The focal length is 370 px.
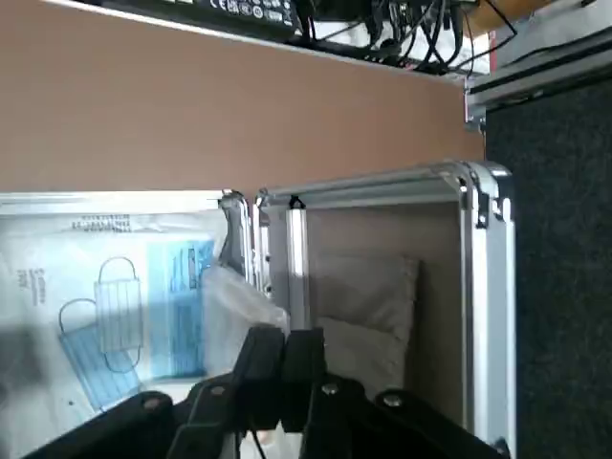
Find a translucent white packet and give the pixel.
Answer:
(241, 311)

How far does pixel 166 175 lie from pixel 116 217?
0.380ft

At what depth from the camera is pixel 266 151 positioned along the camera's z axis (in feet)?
1.28

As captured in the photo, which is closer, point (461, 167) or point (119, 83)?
point (461, 167)

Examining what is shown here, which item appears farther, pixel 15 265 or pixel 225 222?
pixel 225 222

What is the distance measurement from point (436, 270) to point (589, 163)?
0.50 m

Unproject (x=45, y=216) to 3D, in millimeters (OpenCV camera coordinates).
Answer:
(-151, -10, 210)

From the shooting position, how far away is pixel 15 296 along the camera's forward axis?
21.0 cm

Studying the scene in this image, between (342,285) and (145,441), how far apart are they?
0.16m

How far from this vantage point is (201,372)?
26.6 cm

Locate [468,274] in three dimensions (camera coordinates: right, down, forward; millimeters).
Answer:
(58, 15, 134)

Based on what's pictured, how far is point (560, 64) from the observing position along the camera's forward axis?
1.564ft

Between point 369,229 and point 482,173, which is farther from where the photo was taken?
point 369,229

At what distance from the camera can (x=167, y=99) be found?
0.34m

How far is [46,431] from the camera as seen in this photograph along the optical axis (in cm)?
22.4

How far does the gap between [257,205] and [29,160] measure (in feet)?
0.61

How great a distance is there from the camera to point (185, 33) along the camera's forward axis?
34.5 cm

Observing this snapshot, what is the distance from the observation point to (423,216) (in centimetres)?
18.1
